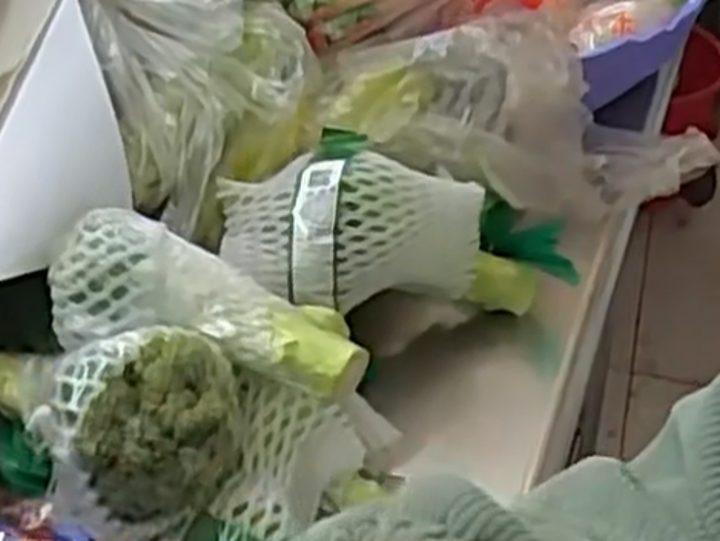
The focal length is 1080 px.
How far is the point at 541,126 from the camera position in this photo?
29.05 inches

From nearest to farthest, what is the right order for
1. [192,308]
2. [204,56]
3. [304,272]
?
[192,308] < [304,272] < [204,56]

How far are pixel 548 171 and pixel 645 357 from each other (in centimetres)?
111.5

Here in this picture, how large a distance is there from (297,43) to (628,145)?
9.83 inches

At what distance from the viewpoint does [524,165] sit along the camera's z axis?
73.9 cm

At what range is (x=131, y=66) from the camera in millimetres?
691

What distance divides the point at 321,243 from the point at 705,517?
33.8 centimetres

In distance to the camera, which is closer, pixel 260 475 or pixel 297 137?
pixel 260 475

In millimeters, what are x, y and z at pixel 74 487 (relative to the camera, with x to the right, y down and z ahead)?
(-138, 105, 534)

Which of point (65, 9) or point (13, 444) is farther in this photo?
point (65, 9)

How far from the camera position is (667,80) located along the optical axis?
0.940 m

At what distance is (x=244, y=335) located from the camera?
0.584m

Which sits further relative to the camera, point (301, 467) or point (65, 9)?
point (65, 9)

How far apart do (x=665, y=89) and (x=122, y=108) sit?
1.644 feet

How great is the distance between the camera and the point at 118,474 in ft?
1.725

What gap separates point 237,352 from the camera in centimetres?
58.9

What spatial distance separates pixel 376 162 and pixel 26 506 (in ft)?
0.946

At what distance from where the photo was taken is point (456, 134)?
72.9 centimetres

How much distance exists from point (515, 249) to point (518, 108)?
0.335ft

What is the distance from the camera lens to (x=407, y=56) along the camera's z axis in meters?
0.731

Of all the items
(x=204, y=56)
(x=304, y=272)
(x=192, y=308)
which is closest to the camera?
(x=192, y=308)

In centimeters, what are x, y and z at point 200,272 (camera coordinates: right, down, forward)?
(-8.6, 0.1, 58.7)

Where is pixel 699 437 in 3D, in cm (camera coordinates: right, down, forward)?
(11.7, 5.7, 37.5)
